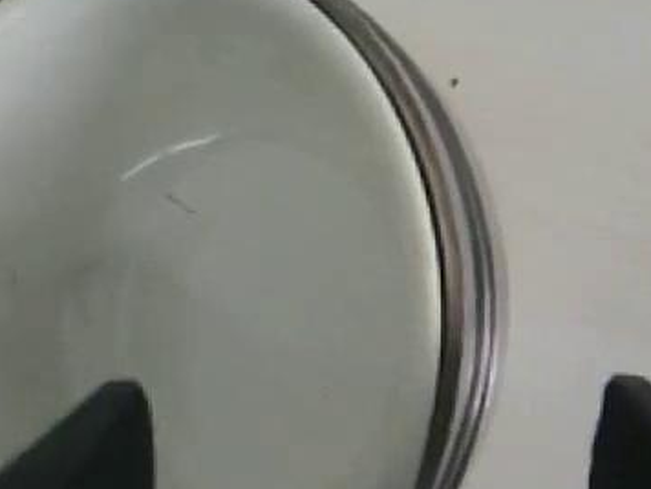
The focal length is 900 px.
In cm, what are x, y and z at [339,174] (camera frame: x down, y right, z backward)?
(-1.7, 0.3, -21.8)

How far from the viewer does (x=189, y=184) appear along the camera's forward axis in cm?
21.9

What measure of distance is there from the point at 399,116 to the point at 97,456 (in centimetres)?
6.3

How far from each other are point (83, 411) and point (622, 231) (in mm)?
136

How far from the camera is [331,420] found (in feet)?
0.724

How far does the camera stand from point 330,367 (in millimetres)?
222

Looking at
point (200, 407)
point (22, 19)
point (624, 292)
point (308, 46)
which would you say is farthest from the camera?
point (200, 407)

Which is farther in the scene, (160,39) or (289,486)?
(289,486)

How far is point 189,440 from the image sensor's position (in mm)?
229

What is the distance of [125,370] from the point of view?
0.231 m

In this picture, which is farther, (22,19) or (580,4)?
(580,4)

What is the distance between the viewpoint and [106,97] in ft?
0.625

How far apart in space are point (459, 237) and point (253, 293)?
0.102m

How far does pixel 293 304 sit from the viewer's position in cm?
22.4

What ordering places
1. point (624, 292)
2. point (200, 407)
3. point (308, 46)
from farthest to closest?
point (200, 407) → point (624, 292) → point (308, 46)

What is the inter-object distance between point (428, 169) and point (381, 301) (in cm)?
9.1

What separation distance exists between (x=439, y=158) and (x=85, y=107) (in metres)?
0.088

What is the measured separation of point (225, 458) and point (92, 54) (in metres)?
0.103

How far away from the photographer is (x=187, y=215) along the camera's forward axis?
0.732 ft

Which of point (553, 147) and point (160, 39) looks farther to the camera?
point (553, 147)

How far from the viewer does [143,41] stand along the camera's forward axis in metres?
0.176

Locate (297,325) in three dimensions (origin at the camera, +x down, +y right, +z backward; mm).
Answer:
(20, -7, -224)

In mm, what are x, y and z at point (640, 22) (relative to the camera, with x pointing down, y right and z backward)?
(-51, 72, -202)
